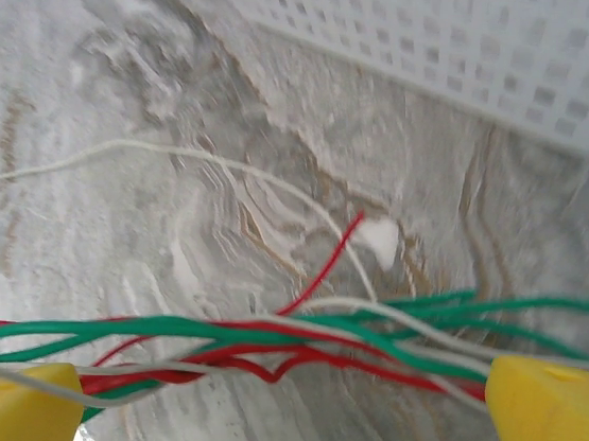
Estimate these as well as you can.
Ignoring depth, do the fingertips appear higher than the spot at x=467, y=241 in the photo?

No.

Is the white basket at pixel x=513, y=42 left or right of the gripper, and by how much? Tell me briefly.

Should be 0.070 meters to the right.

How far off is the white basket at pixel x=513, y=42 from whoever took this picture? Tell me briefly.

0.124 meters, roughly.

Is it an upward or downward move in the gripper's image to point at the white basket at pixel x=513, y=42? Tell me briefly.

Head up to aim at the white basket at pixel x=513, y=42.

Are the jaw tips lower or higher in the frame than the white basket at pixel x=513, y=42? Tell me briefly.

The jaw tips are lower in the frame.

